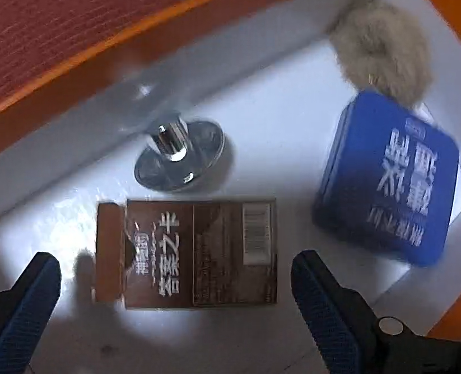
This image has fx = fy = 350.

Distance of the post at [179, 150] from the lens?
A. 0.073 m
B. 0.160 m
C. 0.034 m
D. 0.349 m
B. 0.160 m
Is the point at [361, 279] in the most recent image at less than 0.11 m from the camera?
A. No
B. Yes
A. No
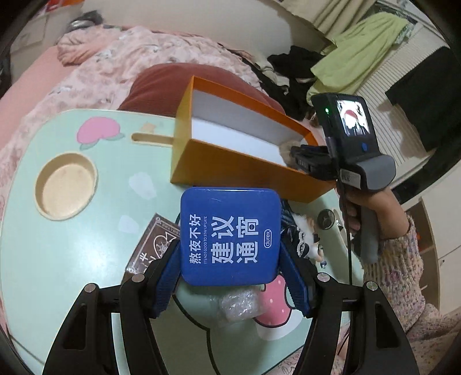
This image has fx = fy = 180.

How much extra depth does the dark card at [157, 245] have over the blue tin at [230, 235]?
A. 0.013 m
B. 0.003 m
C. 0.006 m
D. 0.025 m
D. 0.025 m
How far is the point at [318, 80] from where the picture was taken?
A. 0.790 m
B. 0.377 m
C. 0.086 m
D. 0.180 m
A. 0.790 m
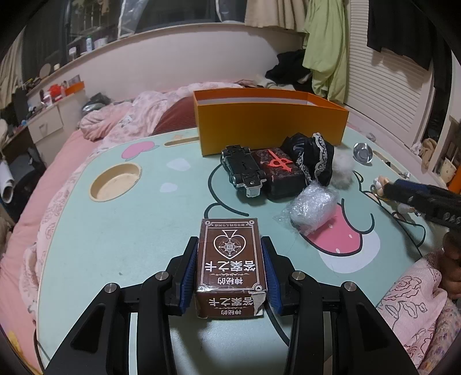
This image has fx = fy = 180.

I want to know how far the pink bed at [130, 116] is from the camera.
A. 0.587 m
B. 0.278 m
A. 0.587 m
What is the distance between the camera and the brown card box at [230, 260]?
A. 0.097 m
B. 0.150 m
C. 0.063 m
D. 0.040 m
A. 0.097 m
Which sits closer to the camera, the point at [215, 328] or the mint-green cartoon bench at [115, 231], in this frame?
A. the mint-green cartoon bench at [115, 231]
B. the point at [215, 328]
B. the point at [215, 328]
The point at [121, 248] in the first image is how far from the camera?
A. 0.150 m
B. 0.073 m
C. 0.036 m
A. 0.150 m
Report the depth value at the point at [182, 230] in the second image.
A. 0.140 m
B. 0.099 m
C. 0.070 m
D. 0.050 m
B. 0.099 m
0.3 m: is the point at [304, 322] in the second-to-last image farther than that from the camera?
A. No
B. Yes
A. No
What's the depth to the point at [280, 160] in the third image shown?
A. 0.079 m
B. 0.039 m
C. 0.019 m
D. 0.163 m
D. 0.163 m
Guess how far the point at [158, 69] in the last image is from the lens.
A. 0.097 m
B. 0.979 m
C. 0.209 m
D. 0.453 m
B. 0.979 m
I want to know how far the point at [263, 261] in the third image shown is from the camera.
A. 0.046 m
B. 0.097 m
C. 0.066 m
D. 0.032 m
B. 0.097 m
